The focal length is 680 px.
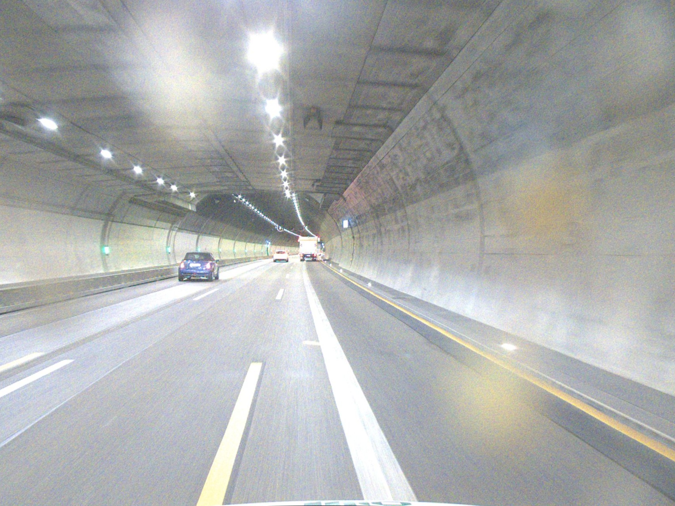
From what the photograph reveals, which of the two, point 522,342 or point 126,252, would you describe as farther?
point 126,252

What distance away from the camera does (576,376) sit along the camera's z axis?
829 centimetres

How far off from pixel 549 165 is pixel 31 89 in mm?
11902

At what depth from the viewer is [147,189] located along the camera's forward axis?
39285mm

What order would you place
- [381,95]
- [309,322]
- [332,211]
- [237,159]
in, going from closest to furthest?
[309,322] < [381,95] < [237,159] < [332,211]

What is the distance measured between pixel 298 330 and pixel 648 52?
8.17 m

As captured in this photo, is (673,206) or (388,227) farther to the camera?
(388,227)

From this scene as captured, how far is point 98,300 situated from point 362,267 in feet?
76.5

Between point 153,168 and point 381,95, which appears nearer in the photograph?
point 381,95

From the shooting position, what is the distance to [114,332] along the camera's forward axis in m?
12.6

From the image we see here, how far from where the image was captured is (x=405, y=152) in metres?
20.9

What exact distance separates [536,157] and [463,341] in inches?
129

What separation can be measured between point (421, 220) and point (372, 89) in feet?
25.6

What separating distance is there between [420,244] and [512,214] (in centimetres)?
974

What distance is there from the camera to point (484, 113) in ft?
42.7

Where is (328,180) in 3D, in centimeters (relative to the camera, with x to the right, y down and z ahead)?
(-48, -362, 3555)

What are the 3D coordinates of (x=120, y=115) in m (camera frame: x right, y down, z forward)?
(-6.25, -3.77, 19.42)

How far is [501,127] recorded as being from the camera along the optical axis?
1264 centimetres

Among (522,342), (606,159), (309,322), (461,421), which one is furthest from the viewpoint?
(309,322)

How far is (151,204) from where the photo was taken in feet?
159

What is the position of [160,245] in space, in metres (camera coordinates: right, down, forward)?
(-14.94, -0.63, 57.10)

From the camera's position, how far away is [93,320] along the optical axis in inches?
588

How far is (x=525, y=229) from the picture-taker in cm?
1264
